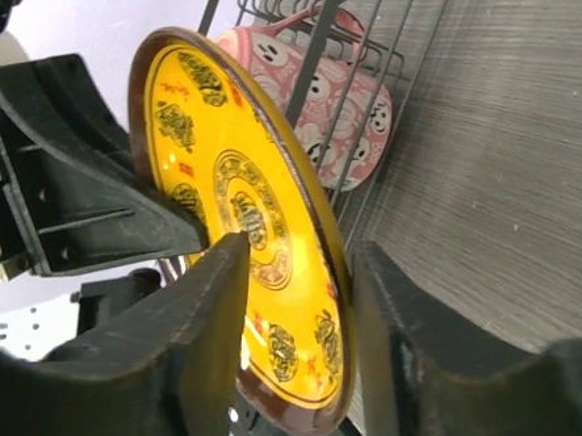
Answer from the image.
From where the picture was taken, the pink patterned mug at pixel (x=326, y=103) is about 36.2 cm away.
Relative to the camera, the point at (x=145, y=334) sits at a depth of 8.2 cm.
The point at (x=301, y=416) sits 20.8 cm from the camera.
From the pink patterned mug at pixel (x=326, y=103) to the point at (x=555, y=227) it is 15.6 cm.
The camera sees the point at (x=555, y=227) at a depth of 29.1 cm.
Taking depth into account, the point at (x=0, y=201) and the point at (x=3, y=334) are 27.8 cm apart.
